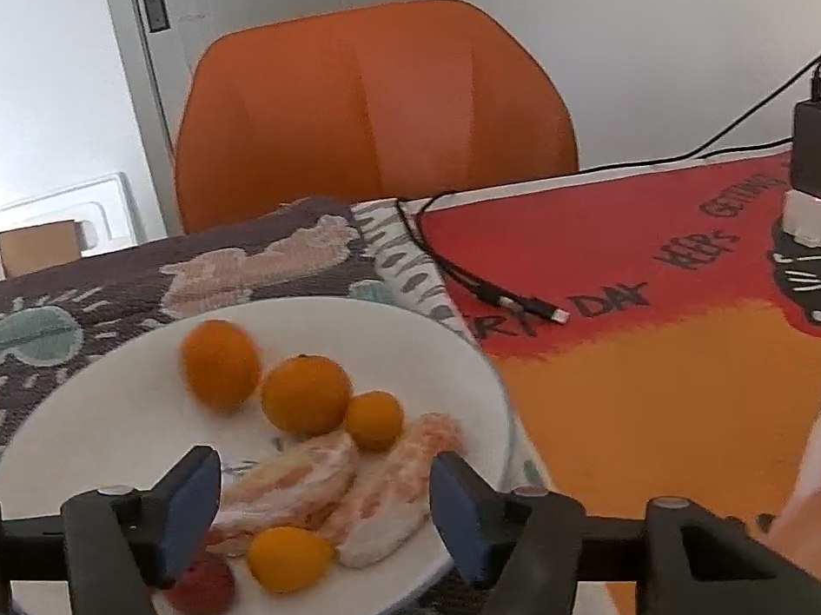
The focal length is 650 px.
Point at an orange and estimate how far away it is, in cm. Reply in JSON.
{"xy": [303, 393], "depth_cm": 26.6}
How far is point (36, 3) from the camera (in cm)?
144.9
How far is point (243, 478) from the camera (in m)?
0.248
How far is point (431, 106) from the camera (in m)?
0.769
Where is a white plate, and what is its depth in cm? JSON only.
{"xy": [125, 420], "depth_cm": 29.1}
